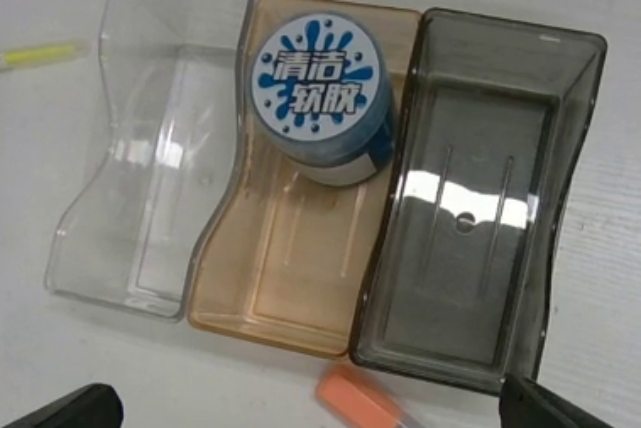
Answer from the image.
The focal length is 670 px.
- Can you estimate how long the round blue-white roll at pixel 318,76 is? A rough figure will do.
- approximately 0.08 m
